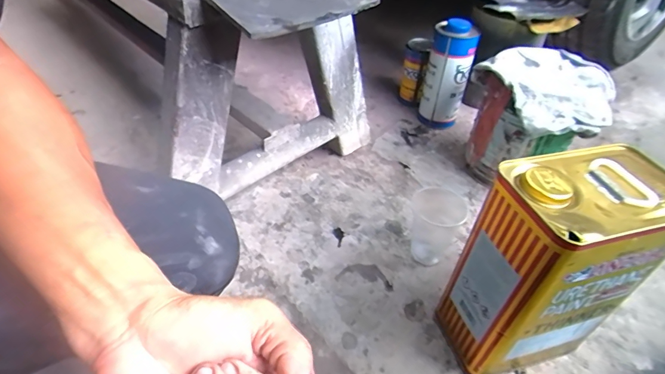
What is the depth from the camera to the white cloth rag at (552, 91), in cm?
65.5
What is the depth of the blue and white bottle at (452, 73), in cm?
84.4
